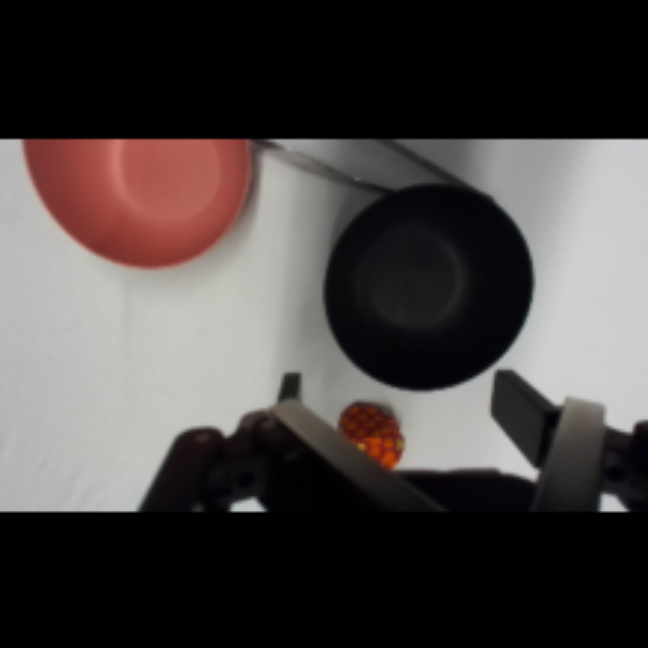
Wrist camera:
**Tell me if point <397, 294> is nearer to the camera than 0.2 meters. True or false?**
False.

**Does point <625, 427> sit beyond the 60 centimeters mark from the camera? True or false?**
False.

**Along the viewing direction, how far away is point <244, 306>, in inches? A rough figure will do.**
15

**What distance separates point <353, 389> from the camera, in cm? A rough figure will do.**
39

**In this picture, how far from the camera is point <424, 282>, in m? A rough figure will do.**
0.36

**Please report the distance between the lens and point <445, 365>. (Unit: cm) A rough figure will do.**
34

